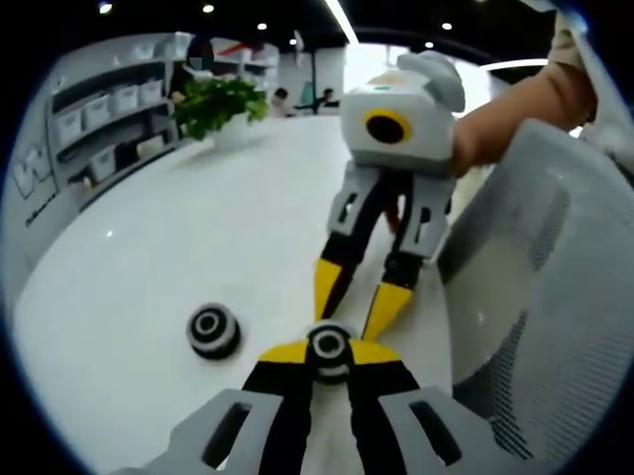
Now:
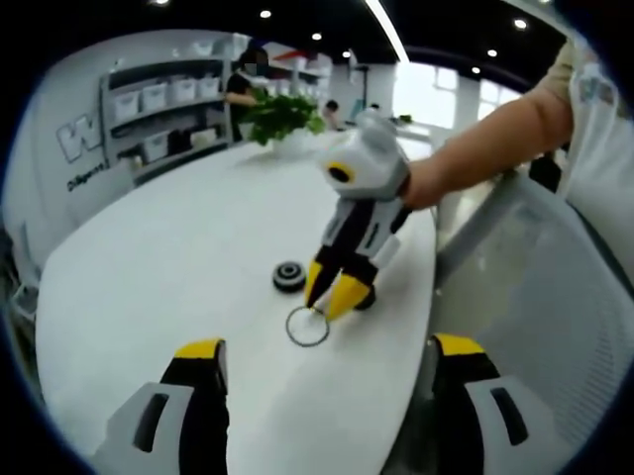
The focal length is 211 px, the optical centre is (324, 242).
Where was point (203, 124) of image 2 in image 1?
[149, 132]
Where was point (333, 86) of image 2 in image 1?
[281, 75]
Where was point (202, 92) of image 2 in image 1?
[145, 98]
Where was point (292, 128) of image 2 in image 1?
[231, 114]
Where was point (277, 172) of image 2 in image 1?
[215, 167]
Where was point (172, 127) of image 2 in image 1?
[118, 140]
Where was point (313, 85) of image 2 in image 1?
[260, 76]
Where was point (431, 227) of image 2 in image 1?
hidden
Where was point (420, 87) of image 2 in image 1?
[371, 66]
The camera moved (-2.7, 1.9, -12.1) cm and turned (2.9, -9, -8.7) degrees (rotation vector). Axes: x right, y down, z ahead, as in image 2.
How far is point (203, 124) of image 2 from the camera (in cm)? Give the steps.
In image 1: (149, 132)
Lens distortion: too large to triangulate
Depth ≈ 212.9 cm
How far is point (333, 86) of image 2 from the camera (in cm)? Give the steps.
In image 1: (281, 75)
Lens distortion: too large to triangulate
Depth ≈ 413.2 cm
